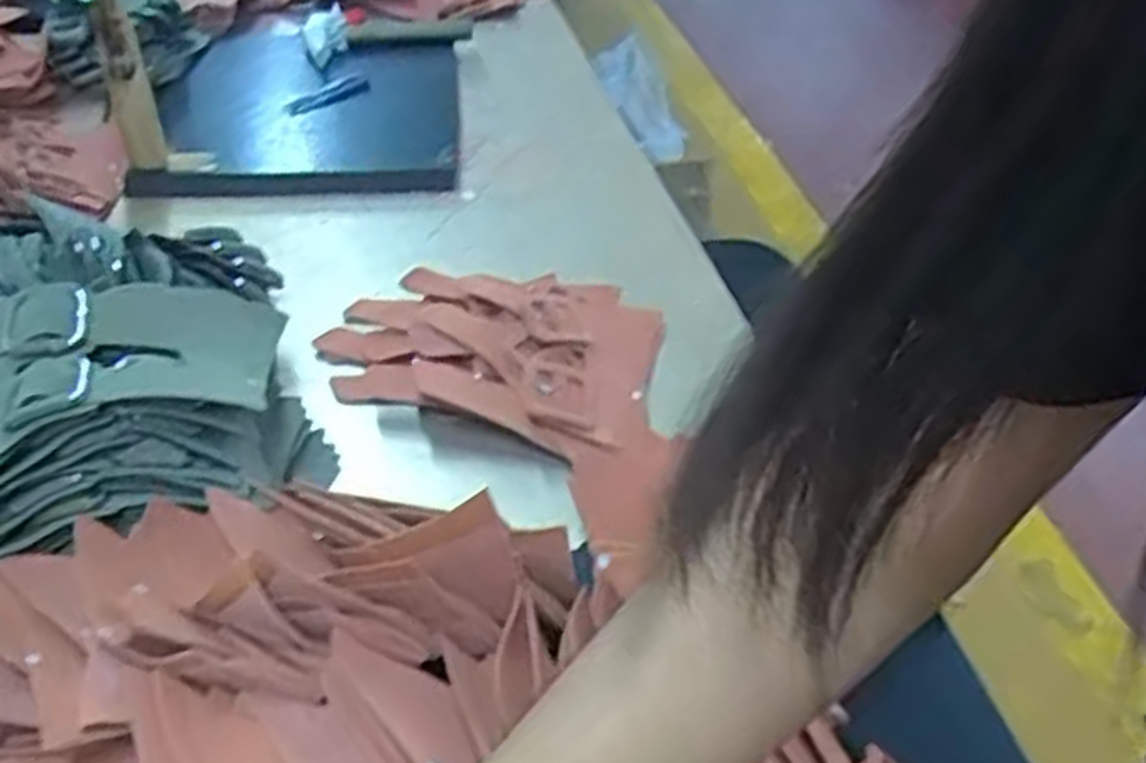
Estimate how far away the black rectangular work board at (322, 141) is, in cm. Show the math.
Endpoints: (158, 109), (459, 109)
Actual span: about 31.1 cm
Span in pixels = 459 - 158 = 301 px
Focal length: about 1090 px
Depth = focal length * actual span / span in pixels = 1090 * 31.1 / 301 = 112.6 cm
